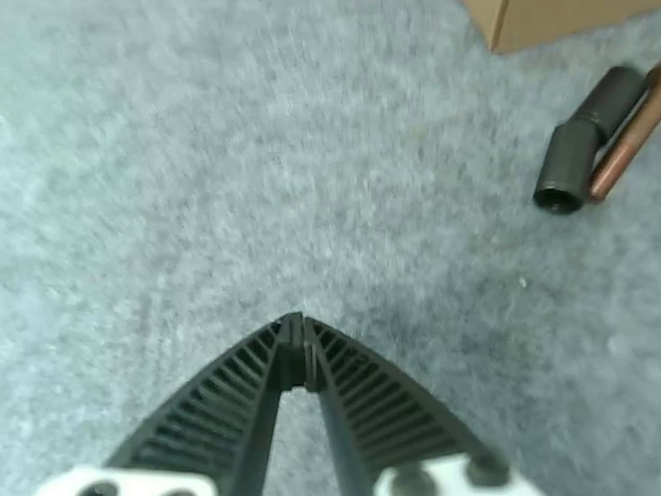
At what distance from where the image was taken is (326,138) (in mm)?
222

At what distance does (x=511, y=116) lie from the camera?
216 millimetres

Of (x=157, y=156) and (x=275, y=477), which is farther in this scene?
(x=157, y=156)

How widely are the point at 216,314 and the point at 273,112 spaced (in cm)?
10.2

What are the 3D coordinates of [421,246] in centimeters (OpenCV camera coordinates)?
(3.7, 0.0, 19.6)

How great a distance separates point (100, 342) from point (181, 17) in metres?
0.178

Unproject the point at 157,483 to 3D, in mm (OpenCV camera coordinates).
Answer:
(-25, 34, 70)

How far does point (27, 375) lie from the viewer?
192 millimetres

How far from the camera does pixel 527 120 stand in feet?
0.704

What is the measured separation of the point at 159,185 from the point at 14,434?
0.115m

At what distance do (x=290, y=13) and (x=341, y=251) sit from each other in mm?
141

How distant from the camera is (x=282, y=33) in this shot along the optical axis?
250mm

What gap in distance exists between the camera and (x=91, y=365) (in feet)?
0.627

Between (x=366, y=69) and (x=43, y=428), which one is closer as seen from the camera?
(x=43, y=428)

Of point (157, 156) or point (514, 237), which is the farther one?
point (157, 156)

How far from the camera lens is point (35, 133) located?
241 millimetres

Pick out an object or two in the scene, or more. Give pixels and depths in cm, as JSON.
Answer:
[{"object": "loose sleeve", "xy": [583, 139], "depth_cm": 18.9}, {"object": "box", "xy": [557, 12], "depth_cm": 21.6}]

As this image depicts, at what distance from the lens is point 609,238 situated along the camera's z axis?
0.190 metres
